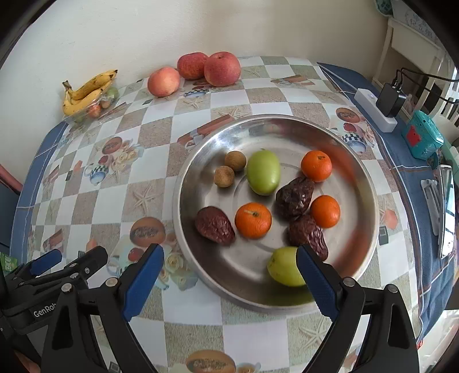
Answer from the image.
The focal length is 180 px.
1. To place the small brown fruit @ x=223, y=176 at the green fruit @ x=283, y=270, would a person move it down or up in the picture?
down
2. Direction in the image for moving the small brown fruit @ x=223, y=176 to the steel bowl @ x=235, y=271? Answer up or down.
down
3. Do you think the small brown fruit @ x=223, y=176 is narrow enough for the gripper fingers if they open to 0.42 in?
no
